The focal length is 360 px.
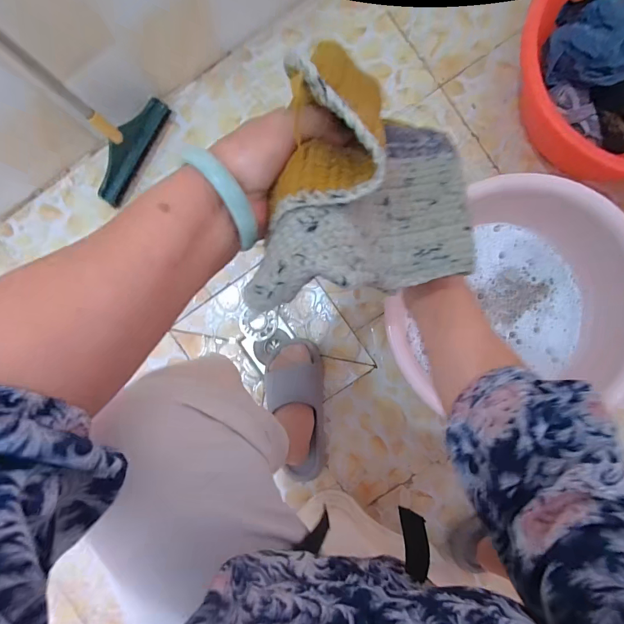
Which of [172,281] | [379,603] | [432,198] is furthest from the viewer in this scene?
[432,198]

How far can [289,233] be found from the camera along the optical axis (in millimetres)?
258

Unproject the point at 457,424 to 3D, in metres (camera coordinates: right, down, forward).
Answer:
(0.130, 0.100, 0.305)

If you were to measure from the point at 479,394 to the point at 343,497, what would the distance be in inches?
18.34

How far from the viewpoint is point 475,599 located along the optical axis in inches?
7.31

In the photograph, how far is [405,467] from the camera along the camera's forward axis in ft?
2.195

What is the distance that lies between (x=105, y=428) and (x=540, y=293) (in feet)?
2.210

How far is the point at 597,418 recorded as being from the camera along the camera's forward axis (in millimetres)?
266

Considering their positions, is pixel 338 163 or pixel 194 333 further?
pixel 194 333

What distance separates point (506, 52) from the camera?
693mm

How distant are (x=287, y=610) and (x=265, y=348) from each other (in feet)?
1.899

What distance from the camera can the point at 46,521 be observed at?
16.1cm

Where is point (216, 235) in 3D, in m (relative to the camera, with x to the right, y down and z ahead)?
(-0.065, -0.051, 0.265)

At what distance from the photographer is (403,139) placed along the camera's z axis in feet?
1.063

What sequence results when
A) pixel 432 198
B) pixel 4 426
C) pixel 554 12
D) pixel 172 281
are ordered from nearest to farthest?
pixel 4 426
pixel 172 281
pixel 432 198
pixel 554 12

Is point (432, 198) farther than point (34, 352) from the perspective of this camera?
Yes

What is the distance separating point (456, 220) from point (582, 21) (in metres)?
0.555

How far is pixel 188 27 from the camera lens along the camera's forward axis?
2.414ft

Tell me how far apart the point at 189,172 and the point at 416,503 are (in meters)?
0.693

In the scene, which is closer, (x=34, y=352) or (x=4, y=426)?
(x=4, y=426)

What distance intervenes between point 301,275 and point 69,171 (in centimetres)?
79.5

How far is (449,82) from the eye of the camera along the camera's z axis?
0.723 meters

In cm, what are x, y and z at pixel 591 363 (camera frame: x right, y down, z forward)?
(46.6, 8.7, 56.8)
